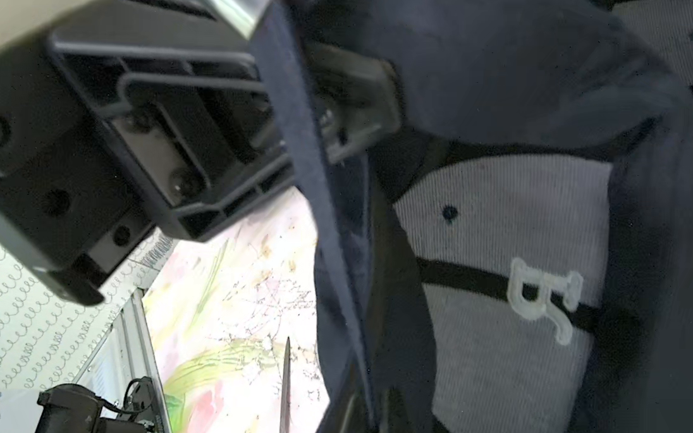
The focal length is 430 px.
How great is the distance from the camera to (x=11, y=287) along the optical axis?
27.55 inches

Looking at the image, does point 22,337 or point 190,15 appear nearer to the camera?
point 190,15

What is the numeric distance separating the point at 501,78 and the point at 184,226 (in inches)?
3.84

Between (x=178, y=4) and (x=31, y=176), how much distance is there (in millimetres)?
53

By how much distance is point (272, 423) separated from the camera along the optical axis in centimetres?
43.8

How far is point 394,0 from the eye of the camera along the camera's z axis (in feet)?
0.274

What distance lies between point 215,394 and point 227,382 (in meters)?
0.022

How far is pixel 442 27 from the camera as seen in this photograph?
83 millimetres

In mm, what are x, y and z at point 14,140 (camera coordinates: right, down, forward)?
(-74, -17, 99)

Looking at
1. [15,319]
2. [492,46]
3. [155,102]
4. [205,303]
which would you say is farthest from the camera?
[15,319]

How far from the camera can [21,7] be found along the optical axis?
113 mm

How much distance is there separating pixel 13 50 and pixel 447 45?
3.77 inches

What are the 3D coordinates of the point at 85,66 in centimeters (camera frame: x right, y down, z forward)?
(-6.2, -3.4, 10.3)

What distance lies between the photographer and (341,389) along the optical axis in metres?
0.102

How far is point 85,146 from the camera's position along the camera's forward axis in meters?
0.116

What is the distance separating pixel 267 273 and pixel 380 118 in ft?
1.553

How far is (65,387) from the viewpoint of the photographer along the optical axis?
19.72 inches

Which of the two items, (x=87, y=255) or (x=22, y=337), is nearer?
(x=87, y=255)

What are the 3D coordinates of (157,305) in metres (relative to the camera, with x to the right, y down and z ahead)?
(-0.301, 0.129, 0.717)

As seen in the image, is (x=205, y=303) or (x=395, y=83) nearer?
(x=395, y=83)

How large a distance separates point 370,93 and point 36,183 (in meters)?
0.085

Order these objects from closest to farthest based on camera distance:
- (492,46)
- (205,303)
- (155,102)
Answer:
(492,46)
(155,102)
(205,303)

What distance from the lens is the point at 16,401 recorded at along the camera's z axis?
44.4cm
